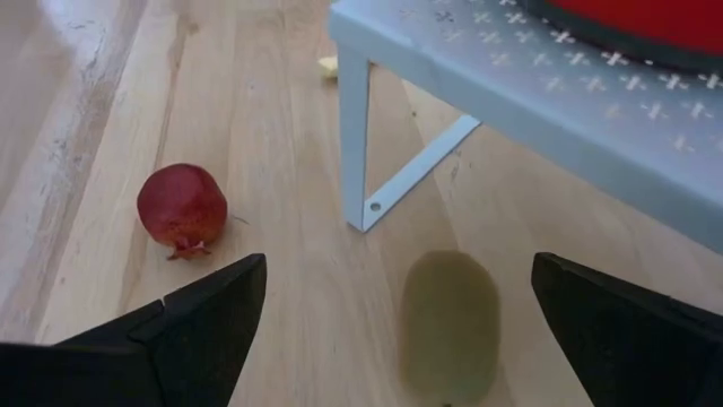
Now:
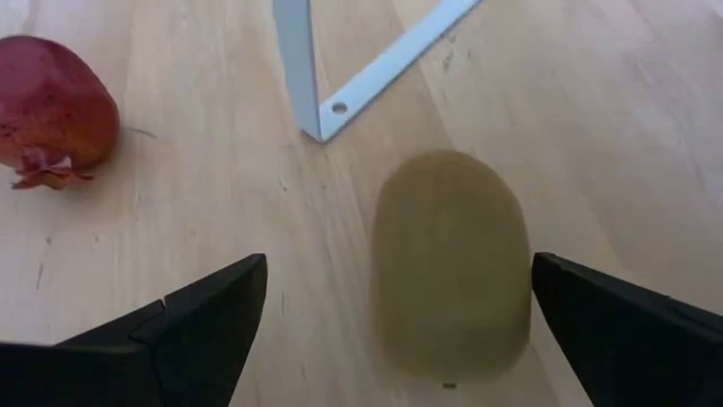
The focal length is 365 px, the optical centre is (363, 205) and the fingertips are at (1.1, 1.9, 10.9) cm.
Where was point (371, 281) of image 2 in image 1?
[395, 335]
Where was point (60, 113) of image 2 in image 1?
[202, 214]
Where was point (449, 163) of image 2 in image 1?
[452, 260]
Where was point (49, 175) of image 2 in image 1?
[186, 252]
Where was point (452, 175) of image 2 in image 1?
[450, 269]
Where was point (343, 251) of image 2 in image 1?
[376, 313]
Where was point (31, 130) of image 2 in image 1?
[185, 225]
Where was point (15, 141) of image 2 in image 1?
[175, 232]
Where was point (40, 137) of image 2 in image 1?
[189, 229]
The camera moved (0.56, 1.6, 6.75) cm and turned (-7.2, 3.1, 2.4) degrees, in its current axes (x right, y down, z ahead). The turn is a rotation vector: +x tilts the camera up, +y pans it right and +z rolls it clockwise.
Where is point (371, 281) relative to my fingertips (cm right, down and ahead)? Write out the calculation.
Match in image 1: (395, 335)
Lens distortion: small
With the camera's turn undone = (395, 335) rotated by (7.2, -3.1, -2.4) degrees = (379, 284)
Shift in x = 379 - 371 = 8 px, too small to triangulate
Estimated depth ~ 13.3 cm
Right of the camera = (x - centre x) * depth / focal length = (371 - 363) * 13.3 / 365 = 0.3 cm
Down from the camera = (y - centre y) * depth / focal length = (281 - 205) * 13.3 / 365 = 2.8 cm
From the fingertips = (right, down, depth) - fingertips = (0.3, 2.8, 13.3) - (1.1, 1.9, 10.9) = (-0.8, 0.9, 2.4) cm
Between the fingers? no
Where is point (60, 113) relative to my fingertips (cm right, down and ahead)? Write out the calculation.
Match in image 1: (202, 214)
Lens distortion: small
With the camera's turn undone = (202, 214) rotated by (7.2, -3.1, -2.4) degrees = (177, 175)
Shift in x = 177 - 60 = 117 px
Pixels from centre = 177 - 363 = -186 px
Depth = (focal length * move right - pixels from centre * move ahead) / shift = (365 * 0.56 - (-186) * 6.75) / 117 = (204.4 - (-1255.5)) / 117 = 1459.9 / 117 = 12.5 cm
Right of the camera = (x - centre x) * depth / focal length = (60 - 363) * 12.5 / 365 = -10.4 cm
Down from the camera = (y - centre y) * depth / focal length = (113 - 205) * 12.5 / 365 = -3.2 cm
From the fingertips = (right, down, depth) - fingertips = (-10.4, -3.2, 12.5) - (1.1, 1.9, 10.9) = (-11.5, -5.1, 1.6) cm
Between the fingers? no
